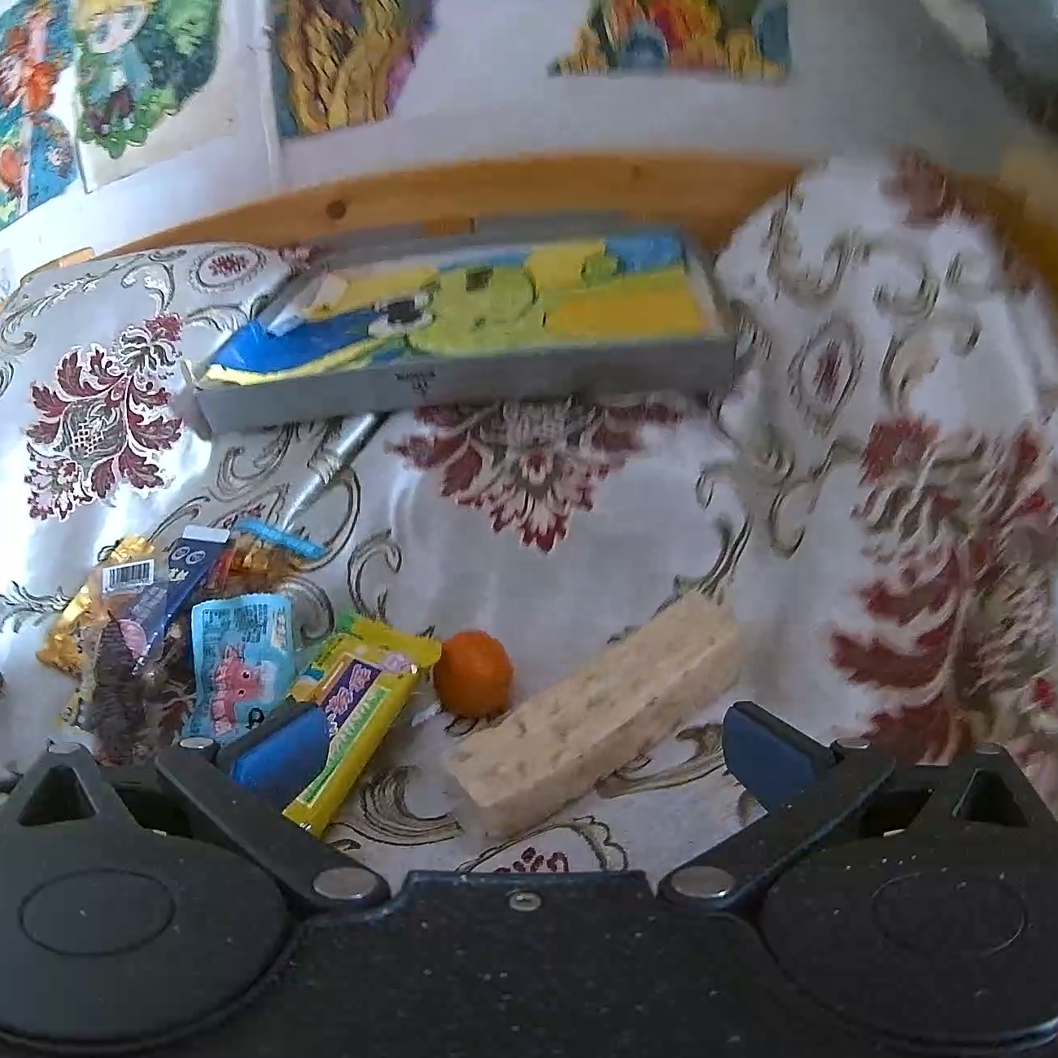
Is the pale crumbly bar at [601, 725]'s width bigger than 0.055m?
nope
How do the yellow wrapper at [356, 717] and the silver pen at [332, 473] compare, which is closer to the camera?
Going with the yellow wrapper.
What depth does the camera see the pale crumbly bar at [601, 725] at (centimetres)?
About 21cm.
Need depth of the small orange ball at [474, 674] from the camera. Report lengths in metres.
Around 0.25m.
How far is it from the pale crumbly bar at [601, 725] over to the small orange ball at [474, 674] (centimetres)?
Somewhere around 6cm.
